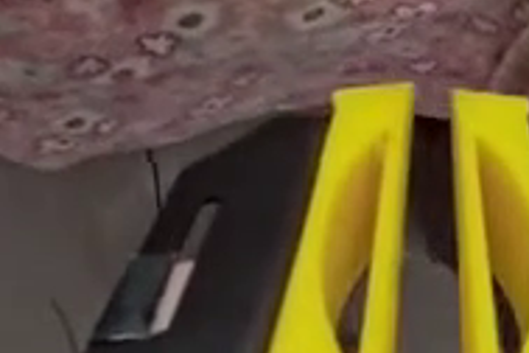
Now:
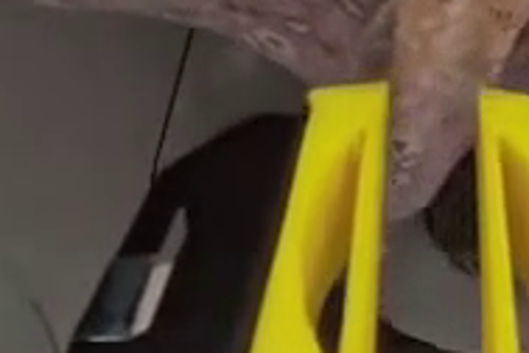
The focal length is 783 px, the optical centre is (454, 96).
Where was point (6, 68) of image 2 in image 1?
out of view
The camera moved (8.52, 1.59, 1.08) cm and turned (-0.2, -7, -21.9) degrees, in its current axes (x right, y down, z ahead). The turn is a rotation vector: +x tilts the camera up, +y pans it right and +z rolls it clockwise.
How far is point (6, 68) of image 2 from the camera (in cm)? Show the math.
Same point in image 1: out of view, so can't triangulate
Depth by eye: about 95.0 cm
